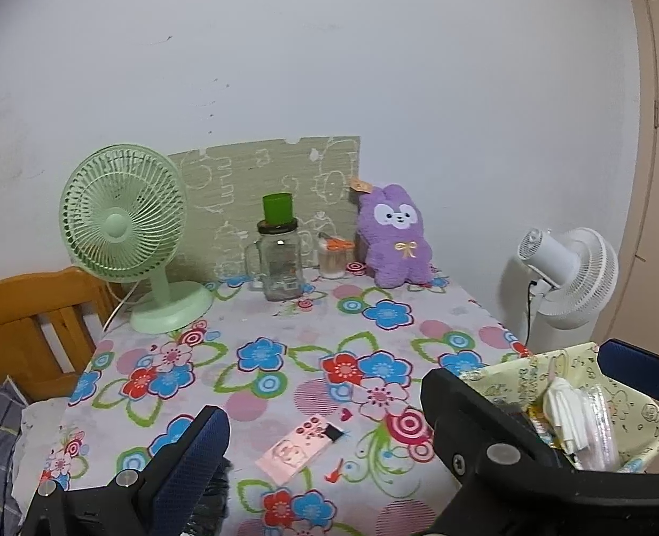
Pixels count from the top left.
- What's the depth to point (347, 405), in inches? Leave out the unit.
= 13.9
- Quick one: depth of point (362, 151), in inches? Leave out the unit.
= 26.1
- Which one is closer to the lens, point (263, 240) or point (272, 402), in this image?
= point (272, 402)
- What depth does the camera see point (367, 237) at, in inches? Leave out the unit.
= 25.3
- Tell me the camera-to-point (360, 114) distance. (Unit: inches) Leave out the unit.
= 24.8
